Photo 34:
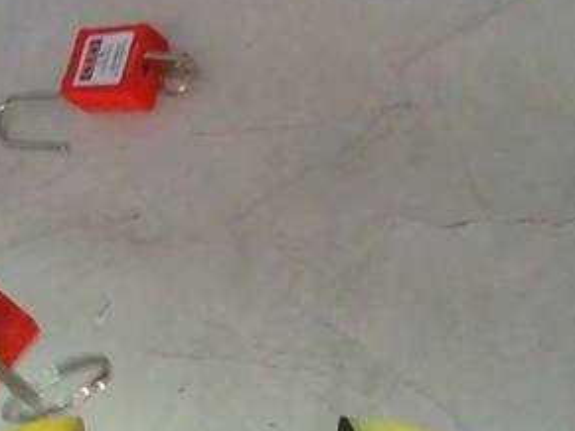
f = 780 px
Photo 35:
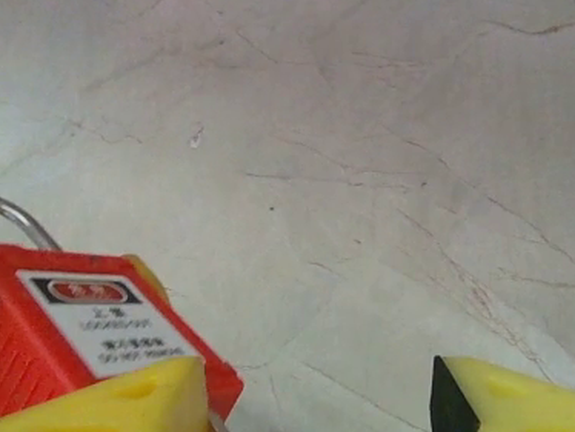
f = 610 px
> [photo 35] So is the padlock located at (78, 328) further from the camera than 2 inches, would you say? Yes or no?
Yes
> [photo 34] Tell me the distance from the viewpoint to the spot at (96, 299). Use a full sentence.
The spot at (96, 299) is at a depth of 13.7 inches.
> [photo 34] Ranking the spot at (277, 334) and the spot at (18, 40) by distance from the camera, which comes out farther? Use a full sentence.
Comparing the spot at (18, 40) and the spot at (277, 334), the more distant object is the spot at (18, 40).
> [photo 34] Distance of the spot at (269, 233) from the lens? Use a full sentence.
Looking through the camera, the spot at (269, 233) is about 12.6 inches away.
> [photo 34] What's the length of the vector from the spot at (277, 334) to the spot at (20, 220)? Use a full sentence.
The spot at (277, 334) and the spot at (20, 220) are 6.2 inches apart.
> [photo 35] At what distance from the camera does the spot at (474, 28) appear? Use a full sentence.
The distance from the camera to the spot at (474, 28) is 8.1 inches.
